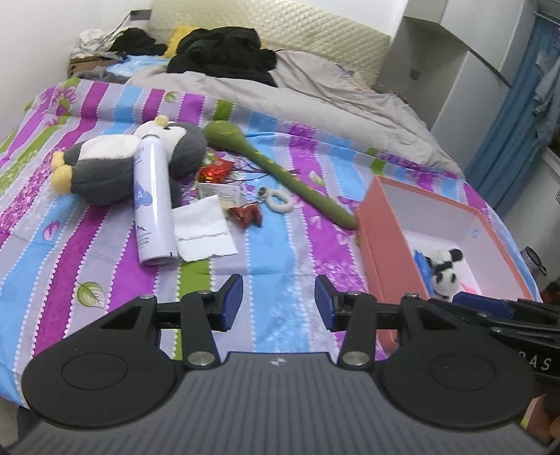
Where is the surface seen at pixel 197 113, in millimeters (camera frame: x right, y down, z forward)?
(-224, -292, 653)

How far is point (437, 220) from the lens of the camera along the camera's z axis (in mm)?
556

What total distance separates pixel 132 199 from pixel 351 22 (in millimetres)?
1969

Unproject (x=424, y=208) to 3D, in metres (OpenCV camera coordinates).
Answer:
(0.332, -0.029, 0.536)

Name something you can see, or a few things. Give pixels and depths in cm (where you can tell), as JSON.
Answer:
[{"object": "small panda plush", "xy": [445, 269], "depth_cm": 43.3}, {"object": "long green soft toy", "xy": [277, 168], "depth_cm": 58.0}, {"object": "white ring", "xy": [279, 202]}, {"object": "grey duvet", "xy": [315, 87], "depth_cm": 101.1}, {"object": "pink box", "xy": [382, 224], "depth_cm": 42.9}, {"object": "white spray can", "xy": [153, 200], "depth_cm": 35.2}]

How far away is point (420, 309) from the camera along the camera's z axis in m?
0.08

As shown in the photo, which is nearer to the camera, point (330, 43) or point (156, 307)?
point (156, 307)

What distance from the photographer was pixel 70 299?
26.2 centimetres

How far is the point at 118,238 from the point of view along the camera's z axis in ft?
1.20

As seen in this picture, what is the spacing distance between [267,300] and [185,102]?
0.57 metres

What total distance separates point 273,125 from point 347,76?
2.476 feet

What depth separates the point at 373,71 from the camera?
1.77 meters

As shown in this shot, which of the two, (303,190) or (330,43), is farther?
(330,43)

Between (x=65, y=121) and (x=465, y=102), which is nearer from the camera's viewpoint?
(x=65, y=121)

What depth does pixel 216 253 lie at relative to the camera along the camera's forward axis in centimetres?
40.1

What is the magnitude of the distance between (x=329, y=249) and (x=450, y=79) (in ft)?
6.48

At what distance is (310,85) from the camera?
1009 mm

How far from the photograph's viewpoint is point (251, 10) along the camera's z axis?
1403 mm
